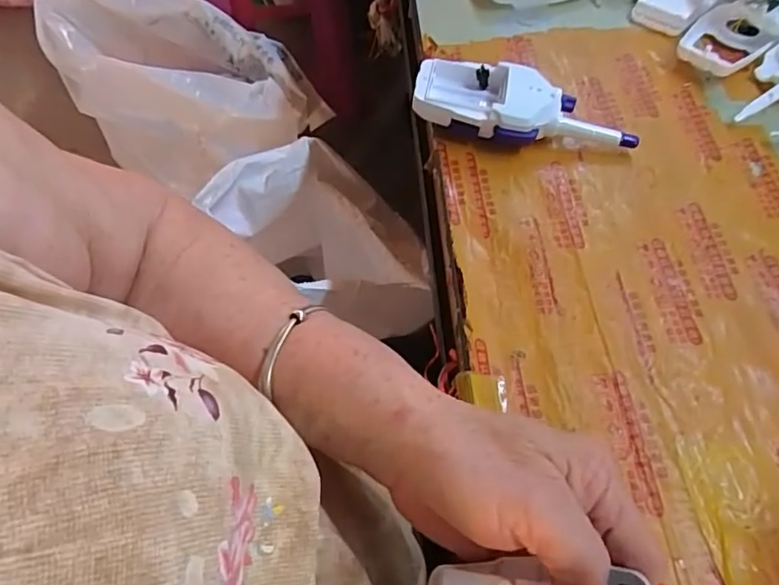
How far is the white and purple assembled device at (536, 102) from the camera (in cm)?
42.1
